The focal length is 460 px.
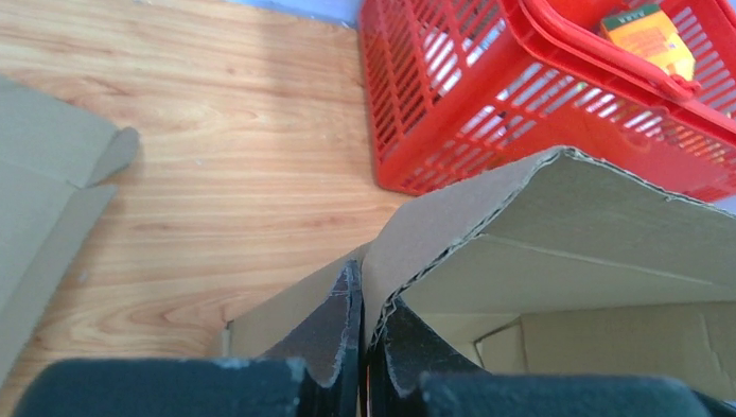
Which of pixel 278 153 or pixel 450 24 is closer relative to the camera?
pixel 450 24

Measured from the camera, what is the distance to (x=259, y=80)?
1.498ft

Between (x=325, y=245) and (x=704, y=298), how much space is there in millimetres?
274

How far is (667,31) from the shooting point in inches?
21.69

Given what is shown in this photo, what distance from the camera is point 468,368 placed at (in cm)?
7.1

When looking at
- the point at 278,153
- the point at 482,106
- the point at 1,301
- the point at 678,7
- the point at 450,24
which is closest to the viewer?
the point at 1,301

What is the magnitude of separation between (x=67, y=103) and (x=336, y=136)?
233 mm

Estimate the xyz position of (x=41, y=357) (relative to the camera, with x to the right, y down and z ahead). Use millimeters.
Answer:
(-194, 88, 268)

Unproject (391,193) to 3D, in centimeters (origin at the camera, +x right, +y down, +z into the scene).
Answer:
(2.4, -1.5, 47.4)

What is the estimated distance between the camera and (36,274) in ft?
0.94

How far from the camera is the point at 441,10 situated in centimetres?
37.9

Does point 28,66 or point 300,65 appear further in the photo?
point 300,65

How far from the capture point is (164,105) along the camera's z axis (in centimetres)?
39.1

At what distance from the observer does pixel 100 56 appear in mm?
382

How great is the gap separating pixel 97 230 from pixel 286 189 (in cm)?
15.3

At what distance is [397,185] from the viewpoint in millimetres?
453

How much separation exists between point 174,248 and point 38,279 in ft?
0.28

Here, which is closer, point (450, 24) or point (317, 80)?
point (450, 24)

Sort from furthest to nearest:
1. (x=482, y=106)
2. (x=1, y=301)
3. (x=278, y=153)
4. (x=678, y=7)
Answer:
(x=678, y=7) → (x=278, y=153) → (x=482, y=106) → (x=1, y=301)

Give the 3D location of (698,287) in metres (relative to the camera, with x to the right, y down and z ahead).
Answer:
(0.171, 0.041, 0.233)

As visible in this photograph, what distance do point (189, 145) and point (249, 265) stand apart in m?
0.12

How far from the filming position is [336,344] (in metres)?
0.08

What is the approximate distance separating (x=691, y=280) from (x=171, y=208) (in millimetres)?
337
